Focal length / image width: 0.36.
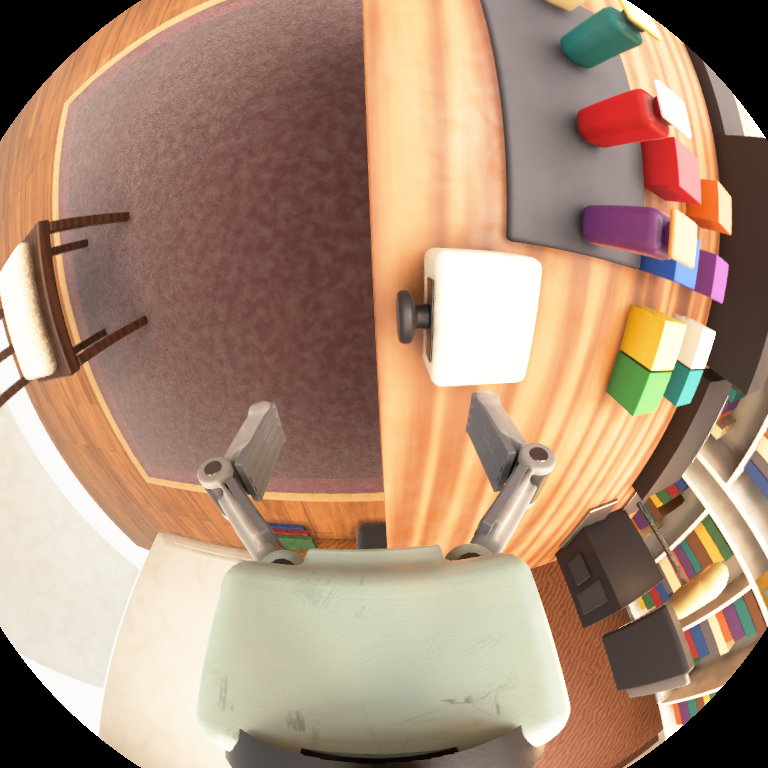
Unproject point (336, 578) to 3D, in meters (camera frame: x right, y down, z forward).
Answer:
(-0.010, 0.039, 0.045)

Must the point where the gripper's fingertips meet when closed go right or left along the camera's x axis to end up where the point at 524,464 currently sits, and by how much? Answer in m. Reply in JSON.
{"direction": "right", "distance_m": 0.056}

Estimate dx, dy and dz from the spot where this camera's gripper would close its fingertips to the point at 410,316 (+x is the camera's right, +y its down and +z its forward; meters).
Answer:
(0.022, -0.061, 0.041)

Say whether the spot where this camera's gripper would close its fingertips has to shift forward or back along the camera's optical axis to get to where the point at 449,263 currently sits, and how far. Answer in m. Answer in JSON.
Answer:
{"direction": "forward", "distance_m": 0.019}

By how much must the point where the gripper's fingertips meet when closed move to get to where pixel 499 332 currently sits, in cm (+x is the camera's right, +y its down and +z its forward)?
(8.6, -5.2, 4.3)

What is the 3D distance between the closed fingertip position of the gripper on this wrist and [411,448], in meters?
0.176

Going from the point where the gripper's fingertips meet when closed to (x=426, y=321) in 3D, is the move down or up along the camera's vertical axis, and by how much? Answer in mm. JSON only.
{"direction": "up", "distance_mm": 60}

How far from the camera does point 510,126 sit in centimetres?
13.2

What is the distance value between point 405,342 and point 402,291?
36 mm

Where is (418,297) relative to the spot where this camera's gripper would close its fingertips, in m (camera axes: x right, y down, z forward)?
(0.033, -0.087, 0.081)

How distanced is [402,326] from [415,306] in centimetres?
2.1

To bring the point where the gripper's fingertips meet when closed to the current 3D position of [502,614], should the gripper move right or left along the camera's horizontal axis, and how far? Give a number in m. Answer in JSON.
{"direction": "right", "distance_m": 0.027}

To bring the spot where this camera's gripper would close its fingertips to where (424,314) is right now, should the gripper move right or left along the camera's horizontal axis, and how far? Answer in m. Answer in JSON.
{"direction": "right", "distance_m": 0.033}

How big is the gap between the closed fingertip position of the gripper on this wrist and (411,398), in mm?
133

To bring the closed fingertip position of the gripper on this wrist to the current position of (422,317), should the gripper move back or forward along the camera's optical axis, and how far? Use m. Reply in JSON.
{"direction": "forward", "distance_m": 0.052}

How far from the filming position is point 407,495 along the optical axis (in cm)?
34.2

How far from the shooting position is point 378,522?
1.675 m

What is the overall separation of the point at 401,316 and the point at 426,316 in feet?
0.067

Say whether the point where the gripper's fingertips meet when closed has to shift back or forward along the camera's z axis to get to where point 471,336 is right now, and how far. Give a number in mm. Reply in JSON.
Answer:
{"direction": "forward", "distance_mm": 44}

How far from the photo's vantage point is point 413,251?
197 millimetres
